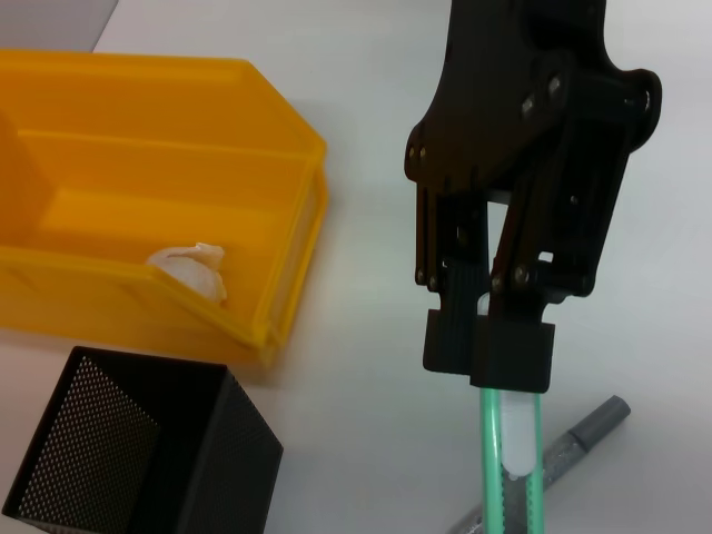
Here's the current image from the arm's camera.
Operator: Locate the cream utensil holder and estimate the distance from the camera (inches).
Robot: not in view
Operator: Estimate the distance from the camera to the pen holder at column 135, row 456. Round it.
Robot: 14 inches
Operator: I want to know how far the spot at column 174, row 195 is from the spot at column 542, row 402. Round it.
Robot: 11 inches
